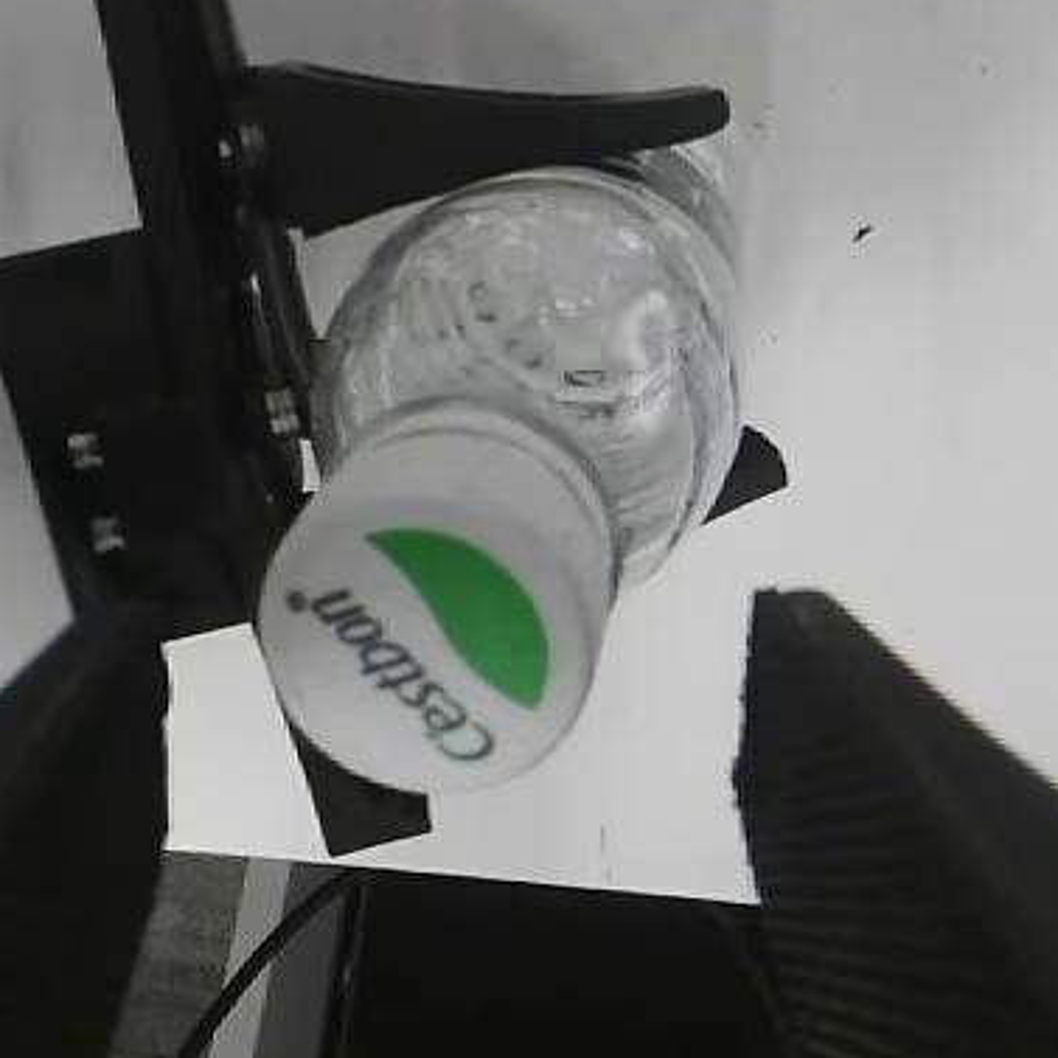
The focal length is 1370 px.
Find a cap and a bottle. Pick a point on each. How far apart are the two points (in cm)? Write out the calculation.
Cap: pixel (439, 593), depth ≈ 12.4 cm
Bottle: pixel (526, 377), depth ≈ 17.6 cm
Difference across the image ≈ 2.3 cm
Depth difference = 17.6 - 12.4 = 5.2 cm
Straight-line distance = √(difference across the image² + depth difference²) = √(2.3² + 5.2²) = 5.7 cm
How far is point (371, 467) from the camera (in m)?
0.129
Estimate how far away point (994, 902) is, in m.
0.074
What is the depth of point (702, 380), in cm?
18.2
